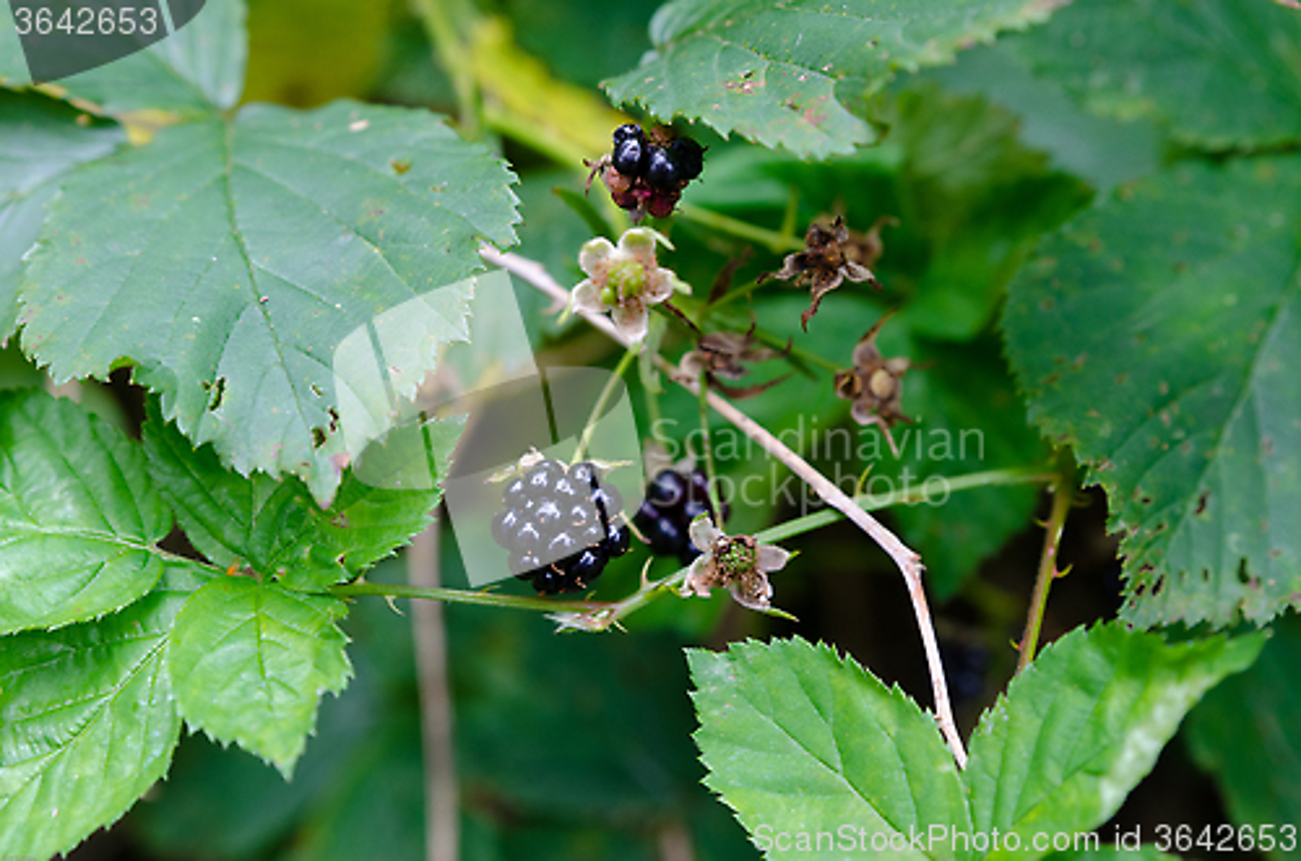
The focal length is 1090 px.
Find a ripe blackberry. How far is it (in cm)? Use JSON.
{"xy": [560, 526], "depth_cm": 14.2}
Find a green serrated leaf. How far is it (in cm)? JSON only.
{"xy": [271, 274], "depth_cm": 14.7}
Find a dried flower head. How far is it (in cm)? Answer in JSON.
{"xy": [875, 386], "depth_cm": 17.1}
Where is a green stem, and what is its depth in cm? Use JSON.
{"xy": [675, 578], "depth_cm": 14.5}
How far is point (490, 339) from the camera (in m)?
0.212
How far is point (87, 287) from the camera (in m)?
0.147
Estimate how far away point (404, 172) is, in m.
0.160
